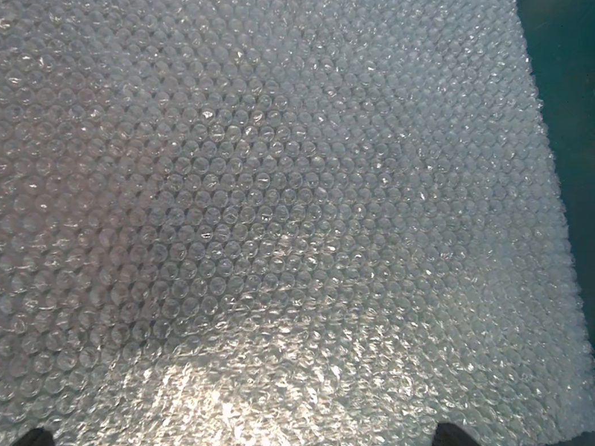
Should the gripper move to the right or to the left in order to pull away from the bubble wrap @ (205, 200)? Right.
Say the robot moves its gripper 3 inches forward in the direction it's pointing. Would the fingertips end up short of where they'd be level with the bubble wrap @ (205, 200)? Yes.
